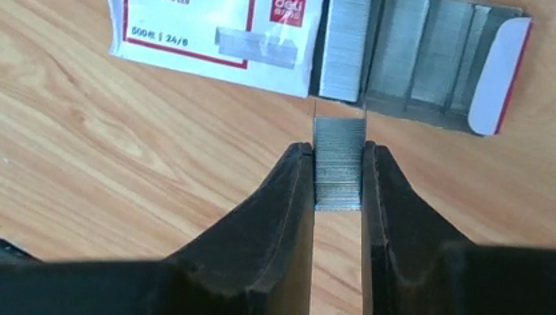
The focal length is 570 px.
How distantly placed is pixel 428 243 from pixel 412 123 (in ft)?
0.354

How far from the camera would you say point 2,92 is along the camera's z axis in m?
0.223

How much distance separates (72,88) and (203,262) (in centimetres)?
15.5

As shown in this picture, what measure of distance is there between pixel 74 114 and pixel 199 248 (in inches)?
5.97

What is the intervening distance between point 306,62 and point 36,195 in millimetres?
132

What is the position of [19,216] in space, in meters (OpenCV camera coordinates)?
(-0.105, 0.023, 0.249)

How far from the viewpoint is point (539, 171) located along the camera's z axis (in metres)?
0.180

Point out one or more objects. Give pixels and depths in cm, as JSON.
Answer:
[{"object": "small flat white-and-red cardboard box", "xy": [215, 27], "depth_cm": 17.5}]

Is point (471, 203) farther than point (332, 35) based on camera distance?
Yes

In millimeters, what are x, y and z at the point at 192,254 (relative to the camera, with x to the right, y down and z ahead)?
(-11, 13, 82)

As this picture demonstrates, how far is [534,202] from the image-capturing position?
186mm

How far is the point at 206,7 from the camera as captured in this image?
173mm

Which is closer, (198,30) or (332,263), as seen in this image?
(198,30)

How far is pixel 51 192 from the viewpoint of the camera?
239 mm

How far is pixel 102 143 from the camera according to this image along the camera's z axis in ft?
0.726

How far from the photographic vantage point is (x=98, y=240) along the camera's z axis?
24.4 centimetres

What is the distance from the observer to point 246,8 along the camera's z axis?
170mm

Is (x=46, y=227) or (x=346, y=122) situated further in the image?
(x=46, y=227)
